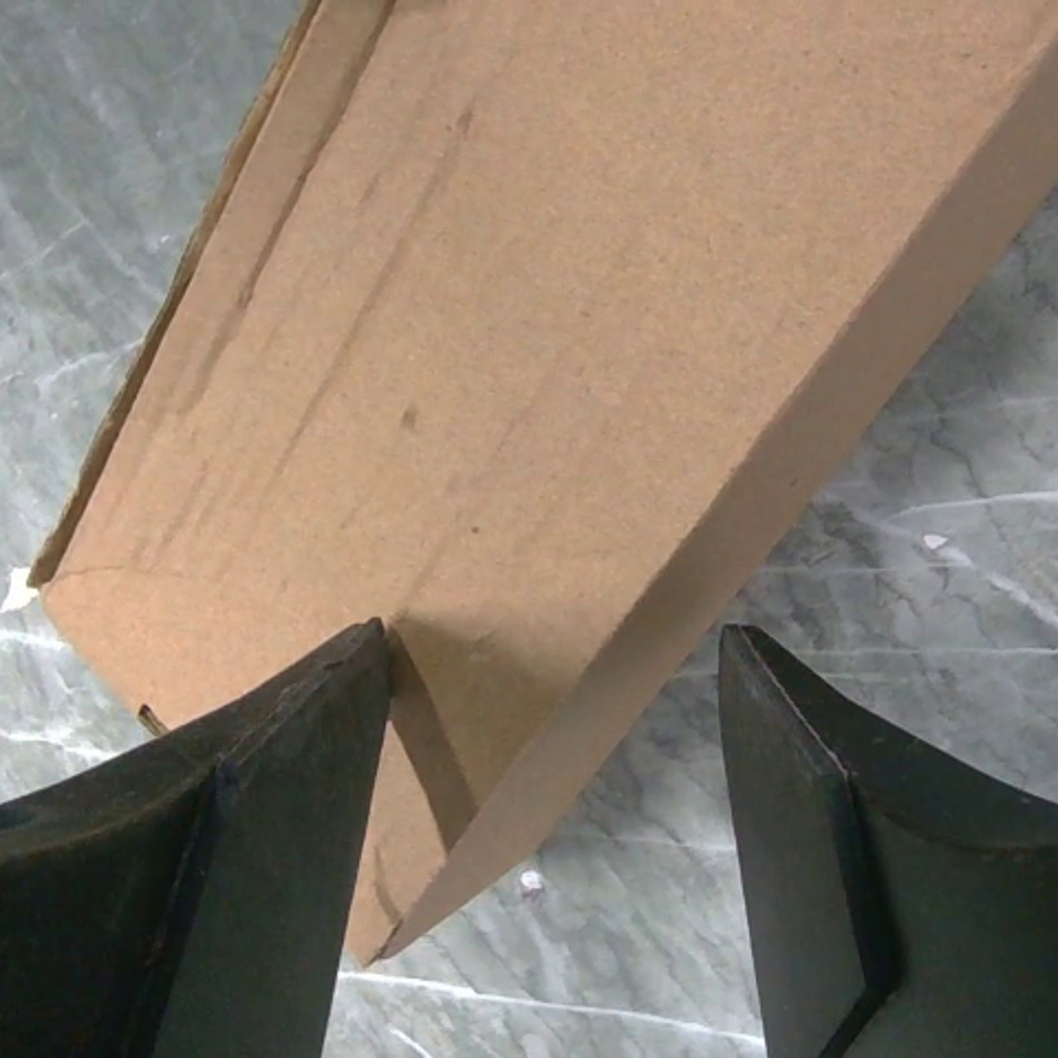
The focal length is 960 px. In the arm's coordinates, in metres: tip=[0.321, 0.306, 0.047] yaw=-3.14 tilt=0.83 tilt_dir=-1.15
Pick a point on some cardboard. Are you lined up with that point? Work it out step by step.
Cardboard: at (605, 232)
Going straight down, the gripper lands at: (555, 644)
Offset right in the image ≈ 0.014 m
Offset up in the image ≈ 0.060 m
Image right, in the arm's axes = (cos(yaw), sin(yaw)) = (cos(-3.14), sin(-3.14)) = (-1.000, -0.002)
Image up, in the arm's axes = (-sin(yaw), cos(yaw)) = (0.002, -1.000)
Move = offset right * image right + offset up * image up = 0.014 * (-1.000, -0.002) + 0.060 * (0.002, -1.000) = (-0.014, -0.060) m
Target = tip + move = (0.321, 0.306) + (-0.014, -0.060) = (0.307, 0.246) m
Length of the move = sqrt((-0.014)^2 + (-0.060)^2) = 0.062 m
Lined up (within 0.02 m)? 0.062 >= 0.02, so no
